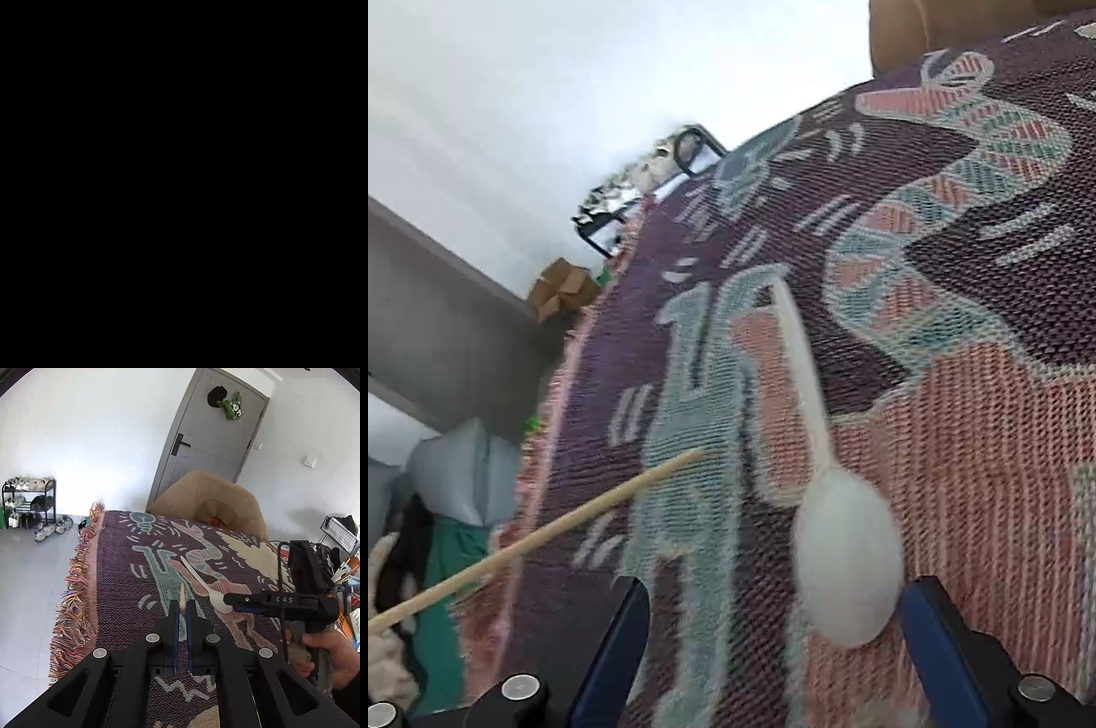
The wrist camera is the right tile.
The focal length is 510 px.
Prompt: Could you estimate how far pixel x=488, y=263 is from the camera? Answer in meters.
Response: 2.576 m.

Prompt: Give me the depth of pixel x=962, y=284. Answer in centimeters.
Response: 16.4 cm.

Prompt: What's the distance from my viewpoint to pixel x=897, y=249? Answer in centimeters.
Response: 19.4 cm.

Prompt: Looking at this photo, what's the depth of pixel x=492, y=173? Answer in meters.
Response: 2.035 m.

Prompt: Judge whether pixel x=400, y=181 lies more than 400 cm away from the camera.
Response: No.

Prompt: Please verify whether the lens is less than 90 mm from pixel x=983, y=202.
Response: No.

